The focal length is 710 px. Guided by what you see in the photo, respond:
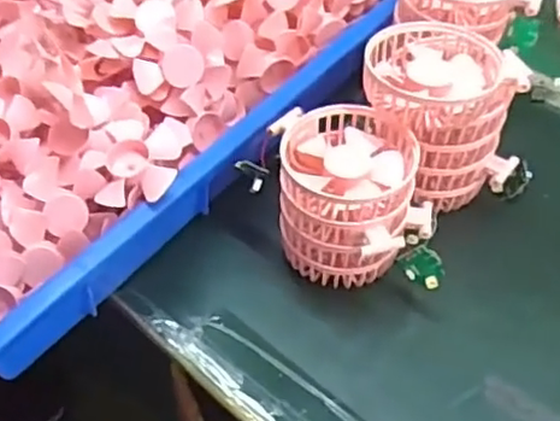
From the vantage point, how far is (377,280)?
534mm

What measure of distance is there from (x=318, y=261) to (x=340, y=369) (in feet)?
0.252

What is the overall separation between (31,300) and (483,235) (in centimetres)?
34.4

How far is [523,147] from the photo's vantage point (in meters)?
0.632

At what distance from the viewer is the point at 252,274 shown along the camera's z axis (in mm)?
545

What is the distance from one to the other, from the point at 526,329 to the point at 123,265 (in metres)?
0.287

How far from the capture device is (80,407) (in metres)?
1.195

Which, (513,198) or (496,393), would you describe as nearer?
(496,393)

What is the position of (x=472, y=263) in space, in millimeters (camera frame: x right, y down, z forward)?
(142, 41, 551)

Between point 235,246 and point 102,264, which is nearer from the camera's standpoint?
point 102,264

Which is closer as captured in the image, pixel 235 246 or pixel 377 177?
pixel 377 177

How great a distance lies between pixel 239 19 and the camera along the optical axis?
591mm

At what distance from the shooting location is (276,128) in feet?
1.664

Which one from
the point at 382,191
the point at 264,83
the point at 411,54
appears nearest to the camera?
the point at 382,191

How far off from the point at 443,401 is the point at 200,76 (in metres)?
0.289

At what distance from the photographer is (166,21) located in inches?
21.47

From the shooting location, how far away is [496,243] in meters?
0.567

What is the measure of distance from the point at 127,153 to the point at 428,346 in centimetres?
25.2

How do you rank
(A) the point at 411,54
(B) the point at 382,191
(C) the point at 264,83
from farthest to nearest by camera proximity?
(C) the point at 264,83 → (A) the point at 411,54 → (B) the point at 382,191

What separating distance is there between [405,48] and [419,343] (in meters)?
0.211

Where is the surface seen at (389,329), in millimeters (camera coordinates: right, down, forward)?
(77, 86, 516)

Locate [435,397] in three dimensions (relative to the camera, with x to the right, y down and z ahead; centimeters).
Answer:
(10.2, 12.5, 48.1)

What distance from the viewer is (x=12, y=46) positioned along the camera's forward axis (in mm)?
566
